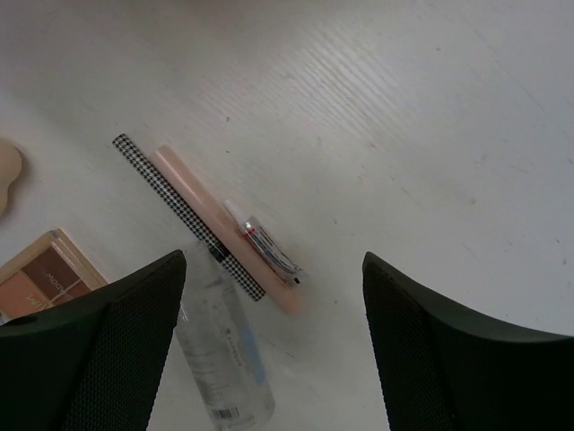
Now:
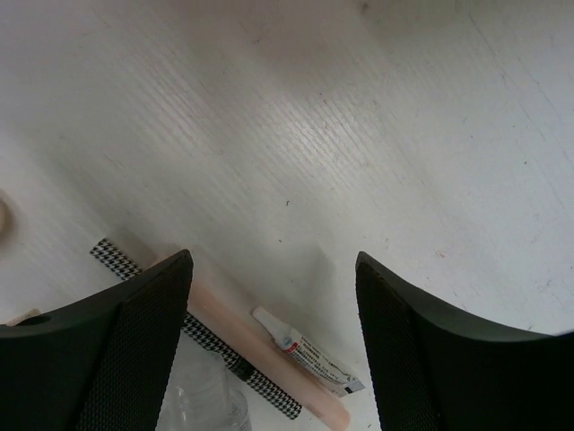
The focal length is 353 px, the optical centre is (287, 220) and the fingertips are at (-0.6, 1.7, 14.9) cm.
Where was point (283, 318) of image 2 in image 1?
[246, 211]
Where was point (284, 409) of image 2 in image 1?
[251, 291]
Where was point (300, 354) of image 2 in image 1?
[256, 238]
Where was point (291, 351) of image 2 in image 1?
[249, 235]
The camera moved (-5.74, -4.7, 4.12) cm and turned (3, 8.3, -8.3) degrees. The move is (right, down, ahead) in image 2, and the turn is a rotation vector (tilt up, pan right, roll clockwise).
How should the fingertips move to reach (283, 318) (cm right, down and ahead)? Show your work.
Same point in image 1: (246, 211)
Lens distortion: small
Corrected for the turn = (246, 211) rotated by (-3, -8.3, 8.3) degrees = (194, 220)
Parallax in y = 220 − 318 = -98 px
Pixels from centre = 220 − 220 = 0 px
Depth = (focal length × move down − pixels from centre × move ahead) ÷ parallax = (353 × (-4.7) − 0 × 4.12) ÷ (-98) = (-1659.1 − 0) ÷ (-98) = -1659.1 ÷ (-98) = 16.9 cm
Right of the camera = (x − centre x) × depth ÷ focal length = (283 − 287) × 16.9 ÷ 353 = -0.2 cm
Down from the camera = (y − centre y) × depth ÷ focal length = (318 − 220) × 16.9 ÷ 353 = 4.7 cm
From the fingertips = (right, down, depth) − fingertips = (-0.2, 4.7, 16.9) − (-0.6, 1.7, 14.9) = (0.4, 3.0, 2.0) cm
Would the fingertips close on that exact spot? no
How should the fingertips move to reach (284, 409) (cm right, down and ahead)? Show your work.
Same point in image 1: (251, 291)
Lens distortion: small
Corrected for the turn = (251, 291) rotated by (-3, -8.3, 8.3) degrees = (186, 303)
Parallax in y = 303 − 409 = -106 px
Pixels from centre = 303 − 220 = 83 px
Depth = (focal length × move down − pixels from centre × move ahead) ÷ parallax = (353 × (-4.7) − 83 × 4.12) ÷ (-106) = (-1659.1 − 341.96) ÷ (-106) = -2001.06 ÷ (-106) = 18.9 cm
Right of the camera = (x − centre x) × depth ÷ focal length = (284 − 287) × 18.9 ÷ 353 = -0.2 cm
Down from the camera = (y − centre y) × depth ÷ focal length = (409 − 220) × 18.9 ÷ 353 = 10.1 cm
From the fingertips = (right, down, depth) − fingertips = (-0.2, 10.1, 18.9) − (-0.6, 1.7, 14.9) = (0.4, 8.4, 4.0) cm
Would the fingertips close on that exact spot? no
